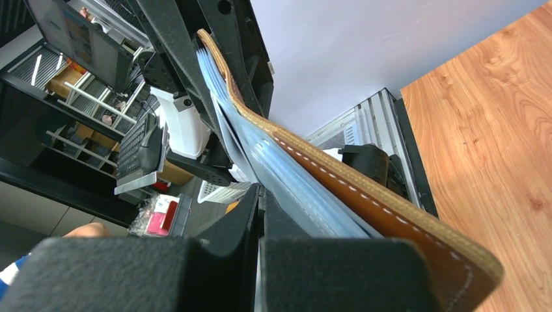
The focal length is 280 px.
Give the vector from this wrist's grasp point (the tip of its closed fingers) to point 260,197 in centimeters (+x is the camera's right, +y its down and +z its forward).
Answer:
(0.0, -0.1, -2.9)

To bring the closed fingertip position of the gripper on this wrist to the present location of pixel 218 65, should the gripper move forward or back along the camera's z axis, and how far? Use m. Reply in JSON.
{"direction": "back", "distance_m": 0.019}

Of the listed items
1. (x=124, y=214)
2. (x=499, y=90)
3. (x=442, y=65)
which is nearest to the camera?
(x=499, y=90)

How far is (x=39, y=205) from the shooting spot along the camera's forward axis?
3.383 m

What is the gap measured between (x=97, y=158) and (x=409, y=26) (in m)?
4.598

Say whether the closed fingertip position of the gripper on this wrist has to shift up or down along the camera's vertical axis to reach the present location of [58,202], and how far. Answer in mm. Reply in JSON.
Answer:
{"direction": "down", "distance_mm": 577}

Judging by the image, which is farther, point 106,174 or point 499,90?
point 106,174

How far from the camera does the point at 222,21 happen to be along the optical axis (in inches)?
6.09

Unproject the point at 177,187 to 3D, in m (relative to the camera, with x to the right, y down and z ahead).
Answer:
(-1.515, 0.523, 4.411)

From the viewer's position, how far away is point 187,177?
4.329 metres

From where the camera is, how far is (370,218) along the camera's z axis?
80 millimetres

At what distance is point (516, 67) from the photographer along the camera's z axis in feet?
1.507

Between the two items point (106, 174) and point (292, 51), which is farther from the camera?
point (106, 174)

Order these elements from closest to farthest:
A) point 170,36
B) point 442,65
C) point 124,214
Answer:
1. point 170,36
2. point 442,65
3. point 124,214

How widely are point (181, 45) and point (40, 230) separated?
14.800 feet

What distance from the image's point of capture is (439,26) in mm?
557

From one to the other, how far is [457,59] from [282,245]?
26.52 inches

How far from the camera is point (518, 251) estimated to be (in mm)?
341

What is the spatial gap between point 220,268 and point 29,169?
4540mm

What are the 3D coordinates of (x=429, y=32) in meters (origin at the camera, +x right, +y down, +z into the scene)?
(0.319, -0.249, 0.568)

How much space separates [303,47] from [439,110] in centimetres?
30.7

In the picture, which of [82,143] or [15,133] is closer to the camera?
[15,133]

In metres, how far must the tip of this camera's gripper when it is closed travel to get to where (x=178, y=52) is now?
0.090

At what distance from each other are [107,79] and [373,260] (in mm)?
815

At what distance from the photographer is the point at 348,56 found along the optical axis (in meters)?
0.626

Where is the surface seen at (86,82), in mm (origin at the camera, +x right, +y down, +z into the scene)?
(-2592, -1001, 3843)

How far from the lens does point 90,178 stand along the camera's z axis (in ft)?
13.098
